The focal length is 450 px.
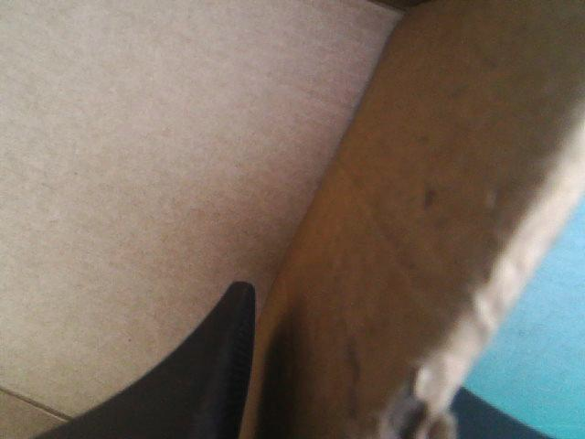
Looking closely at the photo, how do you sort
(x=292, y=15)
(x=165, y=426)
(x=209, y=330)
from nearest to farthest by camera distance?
(x=165, y=426)
(x=209, y=330)
(x=292, y=15)

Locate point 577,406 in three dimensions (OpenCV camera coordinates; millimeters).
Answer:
(110, 81, 176)

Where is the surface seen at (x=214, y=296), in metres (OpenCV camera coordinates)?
(-0.027, 0.035, 0.160)

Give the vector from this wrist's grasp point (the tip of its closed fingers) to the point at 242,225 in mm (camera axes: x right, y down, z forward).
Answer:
(-18, -23, 31)

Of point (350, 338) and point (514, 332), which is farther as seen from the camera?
point (514, 332)

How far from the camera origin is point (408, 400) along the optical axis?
0.060 meters

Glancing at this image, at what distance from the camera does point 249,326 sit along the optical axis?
107mm

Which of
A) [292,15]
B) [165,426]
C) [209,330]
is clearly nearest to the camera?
[165,426]

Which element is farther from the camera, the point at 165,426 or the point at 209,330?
the point at 209,330

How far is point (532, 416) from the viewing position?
7.00 inches

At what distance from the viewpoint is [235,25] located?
0.452ft

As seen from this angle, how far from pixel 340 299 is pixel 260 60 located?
0.082 meters

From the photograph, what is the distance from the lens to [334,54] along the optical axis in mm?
138

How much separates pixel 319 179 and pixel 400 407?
9.3 cm

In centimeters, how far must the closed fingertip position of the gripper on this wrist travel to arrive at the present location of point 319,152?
5.3

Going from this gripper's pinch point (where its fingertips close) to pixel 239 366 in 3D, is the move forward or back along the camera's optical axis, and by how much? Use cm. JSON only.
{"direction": "back", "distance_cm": 2.7}

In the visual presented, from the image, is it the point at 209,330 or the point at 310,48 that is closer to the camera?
the point at 209,330

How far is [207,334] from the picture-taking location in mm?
91

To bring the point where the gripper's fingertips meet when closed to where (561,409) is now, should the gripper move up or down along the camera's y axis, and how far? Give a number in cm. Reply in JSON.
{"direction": "down", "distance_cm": 5.0}

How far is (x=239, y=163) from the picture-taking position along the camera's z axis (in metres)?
0.148

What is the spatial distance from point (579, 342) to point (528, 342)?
0.018 meters

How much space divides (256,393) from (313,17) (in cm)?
10.8

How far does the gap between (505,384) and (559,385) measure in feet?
0.066

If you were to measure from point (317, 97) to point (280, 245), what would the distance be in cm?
5.1

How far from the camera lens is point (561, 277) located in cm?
16.4

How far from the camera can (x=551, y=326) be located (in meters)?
0.169

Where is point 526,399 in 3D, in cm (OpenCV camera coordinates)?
(9.1, 7.8, 17.6)
